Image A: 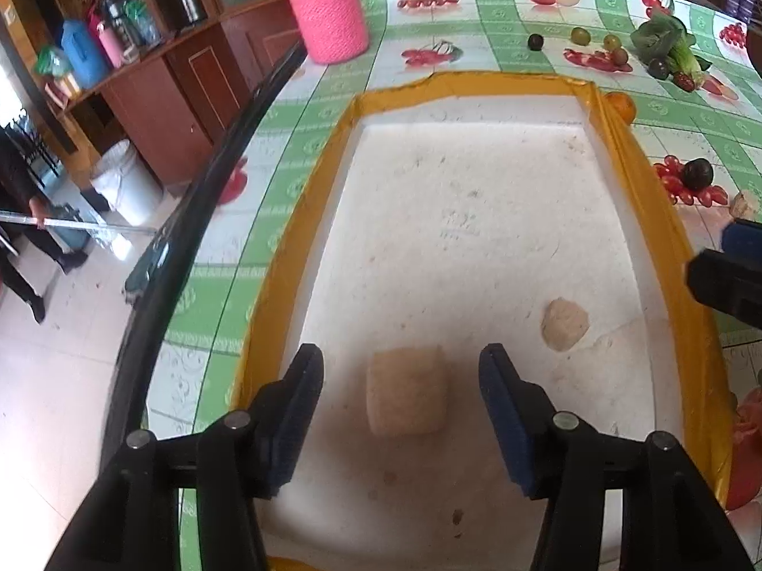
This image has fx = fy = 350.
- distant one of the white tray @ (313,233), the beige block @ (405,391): the white tray
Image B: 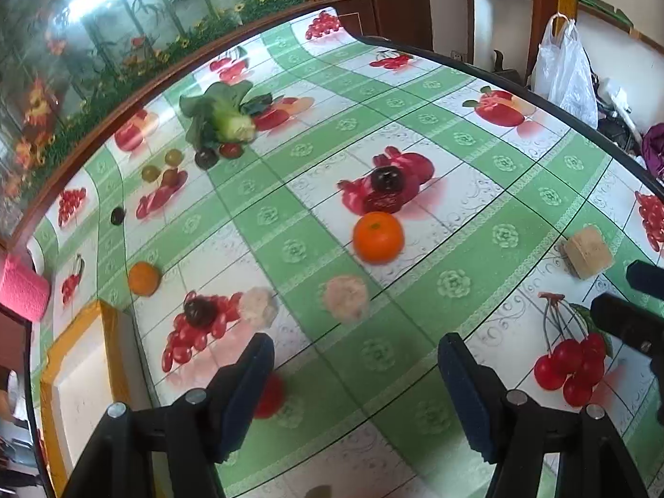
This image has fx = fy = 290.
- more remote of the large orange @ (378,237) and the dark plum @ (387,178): the dark plum
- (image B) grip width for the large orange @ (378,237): 3 centimetres
